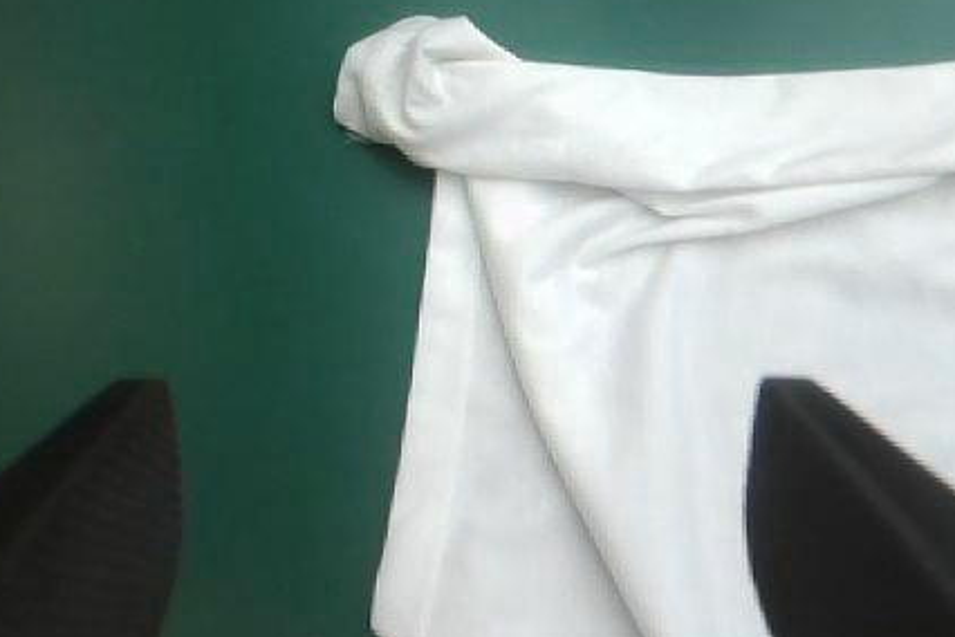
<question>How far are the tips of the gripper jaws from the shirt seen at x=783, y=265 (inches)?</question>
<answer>12.1 inches</answer>
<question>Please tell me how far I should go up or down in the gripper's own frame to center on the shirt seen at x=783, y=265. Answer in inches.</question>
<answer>4.2 inches down</answer>
